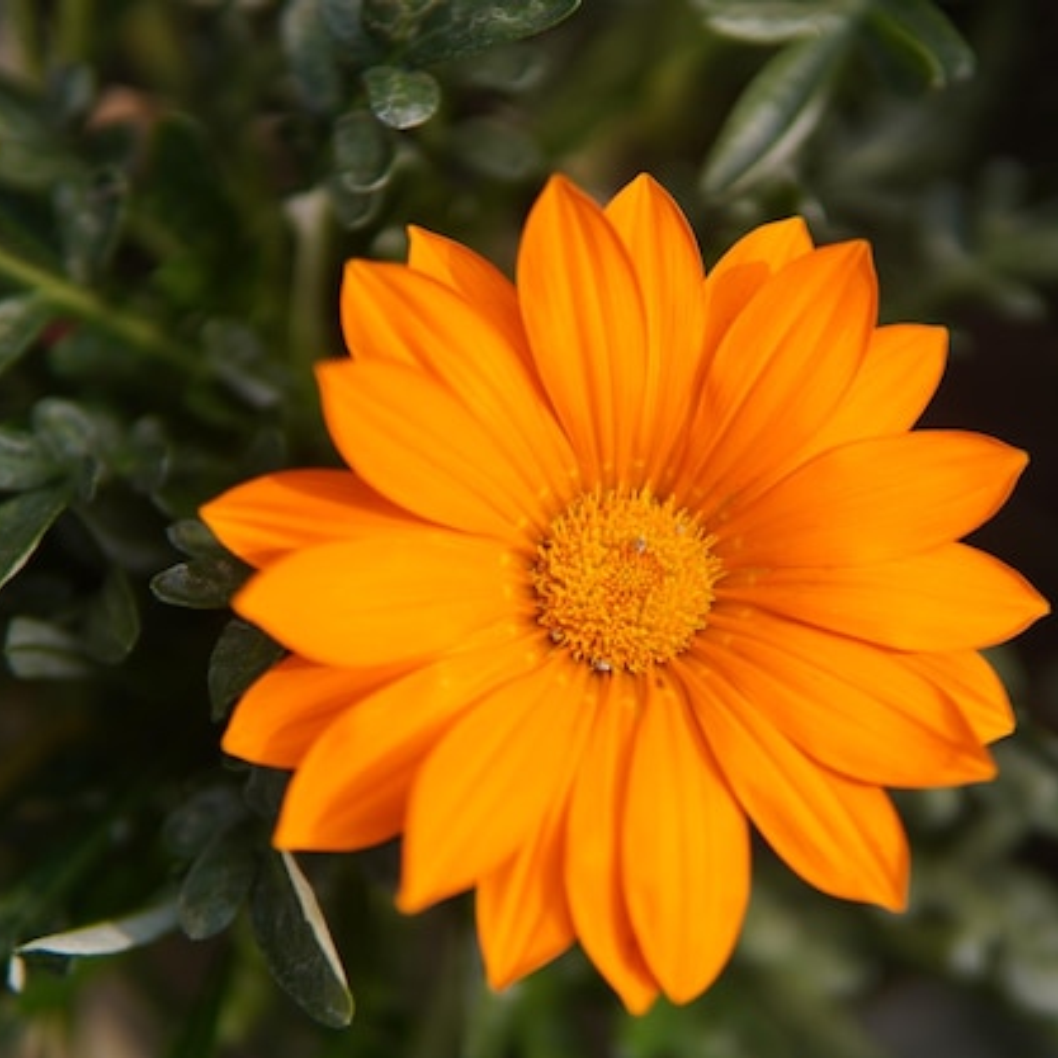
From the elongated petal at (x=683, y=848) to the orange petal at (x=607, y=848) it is 0.7 centimetres.
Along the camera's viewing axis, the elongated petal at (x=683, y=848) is 22.9 centimetres out.
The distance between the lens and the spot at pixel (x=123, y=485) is 27.1 centimetres.
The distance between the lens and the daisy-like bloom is 24.9 centimetres.
